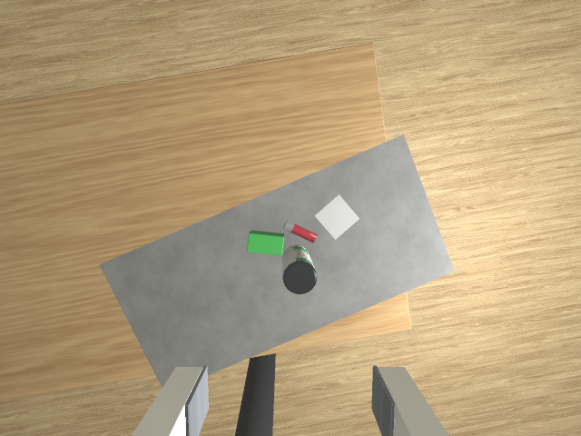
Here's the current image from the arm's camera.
What's the z-distance of the tile located at (337, 216) from the camera? I need it in cm. Answer: Approx. 54.8 cm.
How distant is the can located at (298, 270) from the point at (273, 322)? I need it in cm. Answer: Approx. 20.3 cm.
How far back from the lens is the block located at (265, 242)? I need it in cm. Answer: Approx. 50.8 cm.
Which has the lower depth value, the point at (273, 322) or the can located at (298, 270)? Answer: The can located at (298, 270).
Estimate how far from the lens the point at (171, 142) is. I need it in cm. Answer: Approx. 52.8 cm.
How far is the tile located at (337, 216) from the point at (347, 333)? I need it in cm. Answer: Approx. 24.6 cm.
what's the real distance the block located at (265, 242) to the battery located at (300, 232)
I need it in cm. Answer: Approx. 7.1 cm.
how far is the point at (22, 162) from the point at (97, 278) in real life
I need it in cm. Answer: Approx. 25.8 cm.
